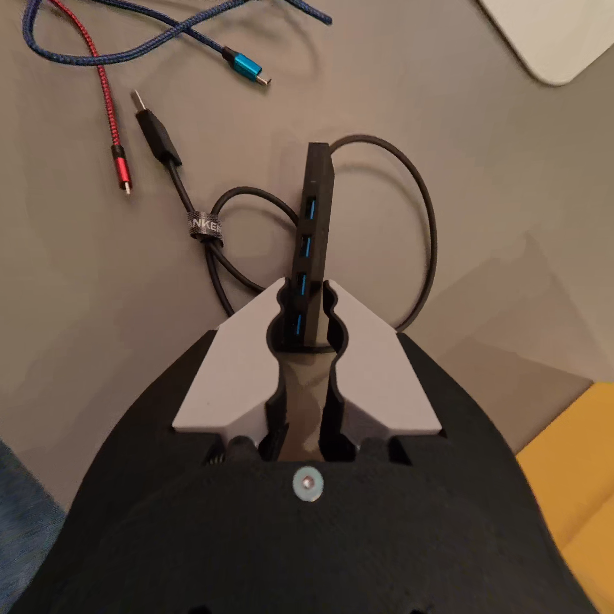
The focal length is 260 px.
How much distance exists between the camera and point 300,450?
15.3 cm

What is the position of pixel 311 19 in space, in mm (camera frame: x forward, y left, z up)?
(173, -3, 193)

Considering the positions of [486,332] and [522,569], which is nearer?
[522,569]

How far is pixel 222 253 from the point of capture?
14.8cm

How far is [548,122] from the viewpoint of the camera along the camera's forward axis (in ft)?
0.662

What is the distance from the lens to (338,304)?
0.110 meters

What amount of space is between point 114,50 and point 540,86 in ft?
0.989

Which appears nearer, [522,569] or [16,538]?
[522,569]

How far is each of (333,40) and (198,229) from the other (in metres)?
0.164

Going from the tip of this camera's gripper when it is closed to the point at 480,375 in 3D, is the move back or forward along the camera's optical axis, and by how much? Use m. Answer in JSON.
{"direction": "forward", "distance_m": 0.025}

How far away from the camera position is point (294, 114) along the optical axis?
16.7 cm

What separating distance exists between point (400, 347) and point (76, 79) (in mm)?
223

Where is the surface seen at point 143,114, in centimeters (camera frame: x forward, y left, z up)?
(14.0, 8.9, 10.5)

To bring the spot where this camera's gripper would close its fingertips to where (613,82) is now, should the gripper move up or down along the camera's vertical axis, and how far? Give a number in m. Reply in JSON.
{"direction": "up", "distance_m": 0.174}

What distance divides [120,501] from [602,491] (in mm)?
208

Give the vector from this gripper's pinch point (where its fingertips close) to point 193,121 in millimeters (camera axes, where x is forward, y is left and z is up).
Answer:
(3, 69, 97)

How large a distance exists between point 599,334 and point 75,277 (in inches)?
13.98

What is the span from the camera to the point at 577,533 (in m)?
0.120

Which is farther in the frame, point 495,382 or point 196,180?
point 495,382

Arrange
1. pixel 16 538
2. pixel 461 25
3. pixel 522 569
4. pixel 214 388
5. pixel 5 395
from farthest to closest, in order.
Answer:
pixel 461 25 > pixel 16 538 > pixel 5 395 > pixel 214 388 > pixel 522 569

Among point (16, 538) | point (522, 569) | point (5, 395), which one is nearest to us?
point (522, 569)

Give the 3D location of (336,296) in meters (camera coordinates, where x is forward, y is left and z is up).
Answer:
(0.115, -0.013, 0.005)

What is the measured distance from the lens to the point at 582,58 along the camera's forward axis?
0.678 ft

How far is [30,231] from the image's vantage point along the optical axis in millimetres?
136

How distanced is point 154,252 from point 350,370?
131 millimetres

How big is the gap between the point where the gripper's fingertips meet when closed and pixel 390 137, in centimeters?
11.9

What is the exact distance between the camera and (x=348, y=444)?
0.510 feet
